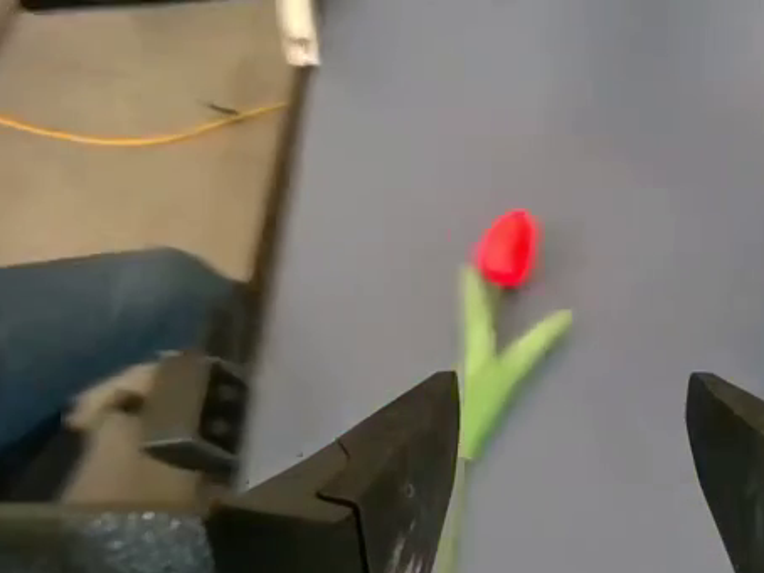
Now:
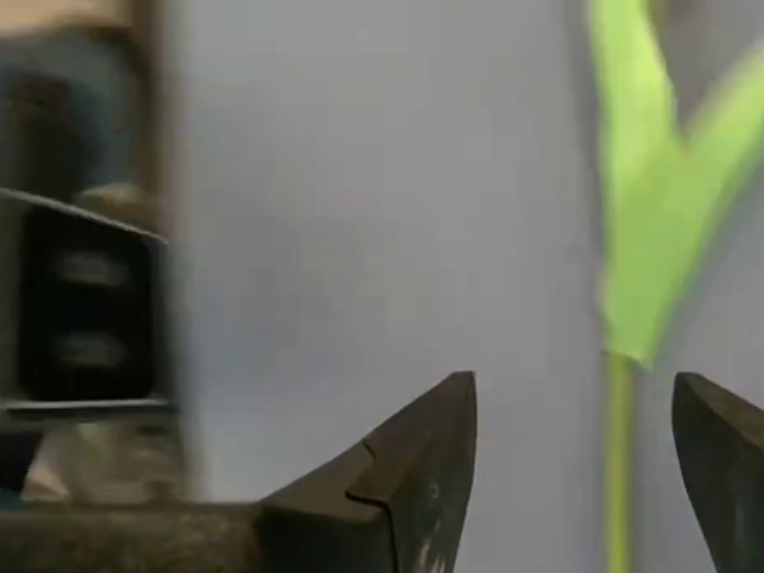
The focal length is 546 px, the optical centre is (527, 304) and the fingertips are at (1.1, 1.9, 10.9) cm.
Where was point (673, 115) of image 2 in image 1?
[494, 348]
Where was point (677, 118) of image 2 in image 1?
[495, 350]
